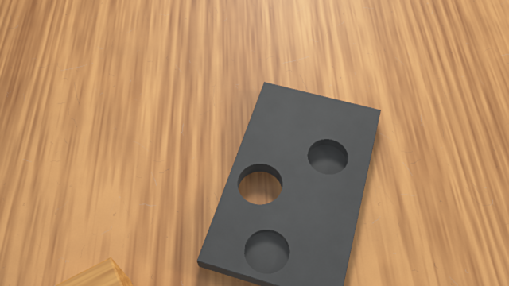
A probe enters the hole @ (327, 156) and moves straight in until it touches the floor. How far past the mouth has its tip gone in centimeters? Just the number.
0.9

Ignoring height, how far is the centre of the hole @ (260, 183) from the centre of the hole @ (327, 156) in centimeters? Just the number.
5.8

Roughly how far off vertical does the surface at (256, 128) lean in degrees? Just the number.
90

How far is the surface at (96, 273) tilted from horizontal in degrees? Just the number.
0

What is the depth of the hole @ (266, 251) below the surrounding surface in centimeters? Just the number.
0.5

